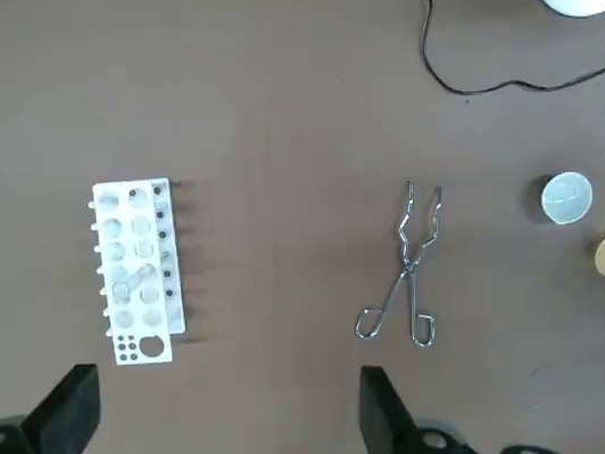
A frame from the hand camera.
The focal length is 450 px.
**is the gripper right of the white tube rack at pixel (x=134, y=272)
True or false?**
True

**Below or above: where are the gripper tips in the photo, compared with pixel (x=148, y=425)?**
Above

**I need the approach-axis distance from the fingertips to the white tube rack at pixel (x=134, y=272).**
366 mm

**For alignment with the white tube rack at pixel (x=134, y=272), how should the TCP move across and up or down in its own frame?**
Left by 142 mm and down by 49 mm

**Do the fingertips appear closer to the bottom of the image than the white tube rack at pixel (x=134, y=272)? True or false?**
True

